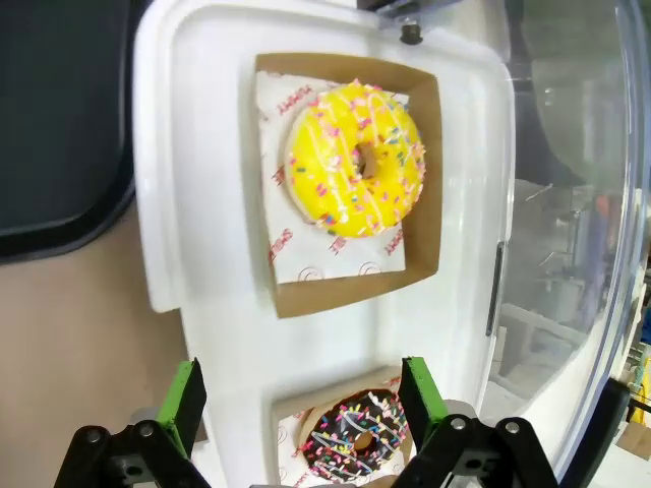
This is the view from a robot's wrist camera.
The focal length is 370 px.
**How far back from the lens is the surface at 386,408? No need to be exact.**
0.22 meters.

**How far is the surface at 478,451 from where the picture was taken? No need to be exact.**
0.08 meters.

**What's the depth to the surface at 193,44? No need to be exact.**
0.17 meters.

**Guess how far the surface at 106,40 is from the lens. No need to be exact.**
0.16 meters.

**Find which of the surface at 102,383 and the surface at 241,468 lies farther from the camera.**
The surface at 241,468.

